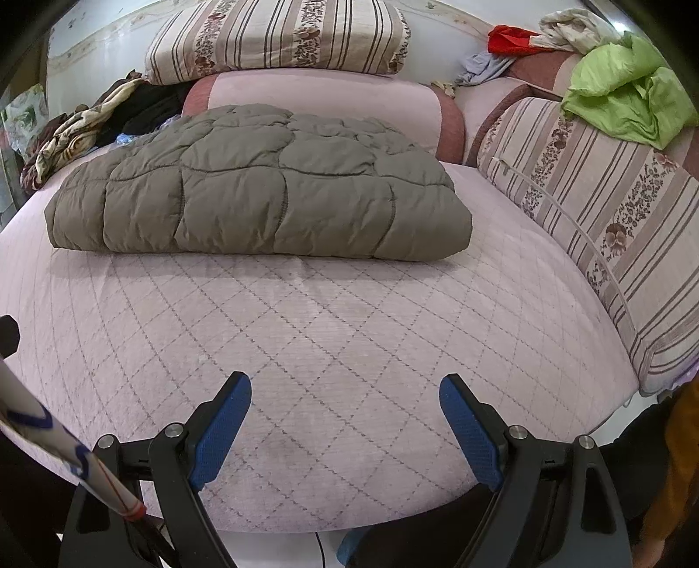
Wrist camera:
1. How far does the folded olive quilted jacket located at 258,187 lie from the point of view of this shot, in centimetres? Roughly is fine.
21 centimetres.
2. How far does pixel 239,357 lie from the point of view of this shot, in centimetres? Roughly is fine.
19 centimetres.
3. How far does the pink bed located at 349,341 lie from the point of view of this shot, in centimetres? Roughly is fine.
21 centimetres.
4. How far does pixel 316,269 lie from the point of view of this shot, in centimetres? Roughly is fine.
27 centimetres.
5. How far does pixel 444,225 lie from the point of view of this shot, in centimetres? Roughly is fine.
25 centimetres.
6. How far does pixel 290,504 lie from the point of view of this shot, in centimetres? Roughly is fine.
13 centimetres.
